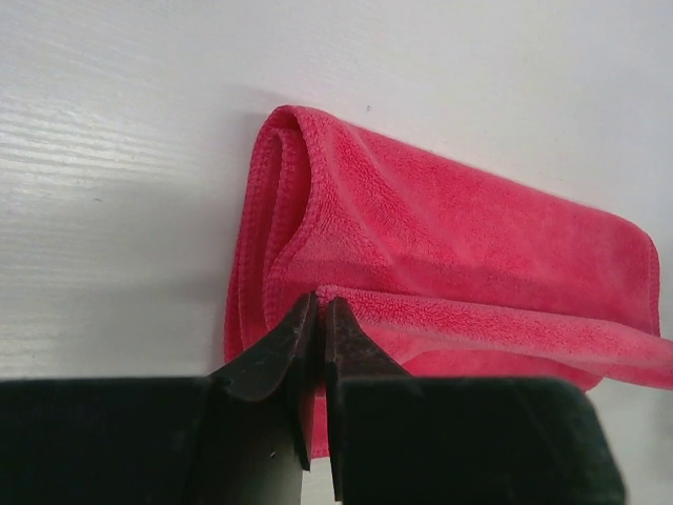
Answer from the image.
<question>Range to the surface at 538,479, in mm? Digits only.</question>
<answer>29</answer>
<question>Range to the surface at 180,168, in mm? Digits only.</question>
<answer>170</answer>
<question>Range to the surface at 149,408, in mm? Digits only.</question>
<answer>33</answer>
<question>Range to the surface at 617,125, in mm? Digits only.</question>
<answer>305</answer>
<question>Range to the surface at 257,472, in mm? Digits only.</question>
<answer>58</answer>
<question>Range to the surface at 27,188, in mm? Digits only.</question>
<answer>148</answer>
